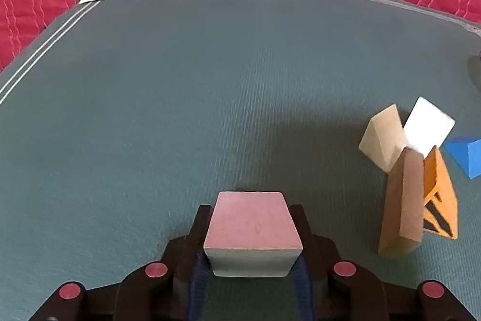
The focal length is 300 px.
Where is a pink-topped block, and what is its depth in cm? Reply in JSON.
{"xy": [251, 230], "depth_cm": 9.5}
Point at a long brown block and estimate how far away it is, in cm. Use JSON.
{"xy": [400, 211], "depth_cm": 13.1}
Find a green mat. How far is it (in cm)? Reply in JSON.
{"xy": [136, 105], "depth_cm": 20.9}
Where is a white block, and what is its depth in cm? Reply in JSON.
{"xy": [429, 127], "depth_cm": 17.2}
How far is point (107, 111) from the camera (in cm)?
20.4
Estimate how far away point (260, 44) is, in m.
0.283
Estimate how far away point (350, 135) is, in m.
0.202
